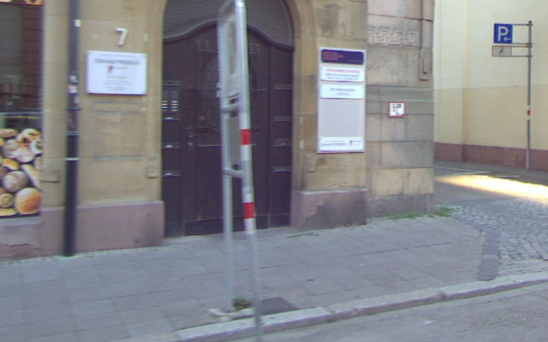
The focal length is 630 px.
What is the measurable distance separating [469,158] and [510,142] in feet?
4.57

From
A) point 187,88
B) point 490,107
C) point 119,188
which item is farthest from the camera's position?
point 490,107

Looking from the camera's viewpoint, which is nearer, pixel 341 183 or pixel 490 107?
pixel 341 183

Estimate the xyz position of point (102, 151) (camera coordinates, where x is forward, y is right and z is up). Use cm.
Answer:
(648, -165, 20)

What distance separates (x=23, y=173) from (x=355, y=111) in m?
3.58

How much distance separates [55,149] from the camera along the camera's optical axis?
6339mm

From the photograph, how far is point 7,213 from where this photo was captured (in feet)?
20.9

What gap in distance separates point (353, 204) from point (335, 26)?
6.78 feet

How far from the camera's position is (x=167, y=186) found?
23.2ft

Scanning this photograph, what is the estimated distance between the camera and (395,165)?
26.7ft

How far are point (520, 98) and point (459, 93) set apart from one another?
1978mm

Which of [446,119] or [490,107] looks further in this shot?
[446,119]

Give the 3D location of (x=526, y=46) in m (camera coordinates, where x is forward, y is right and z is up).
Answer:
(12.53, 5.33, 2.49)

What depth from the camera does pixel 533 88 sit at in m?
12.5

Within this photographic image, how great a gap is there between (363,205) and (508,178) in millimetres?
4736

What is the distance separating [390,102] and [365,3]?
1.28 meters

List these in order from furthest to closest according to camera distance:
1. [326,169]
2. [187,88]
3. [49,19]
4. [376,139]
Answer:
[376,139] → [326,169] → [187,88] → [49,19]

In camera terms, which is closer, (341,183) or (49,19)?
(49,19)

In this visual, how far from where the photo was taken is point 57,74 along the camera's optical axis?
6273 mm

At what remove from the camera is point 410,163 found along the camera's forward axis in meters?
8.29

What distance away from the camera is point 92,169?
646 centimetres

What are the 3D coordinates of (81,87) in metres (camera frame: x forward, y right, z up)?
(6.38, -1.84, 0.79)

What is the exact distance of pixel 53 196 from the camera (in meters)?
6.36
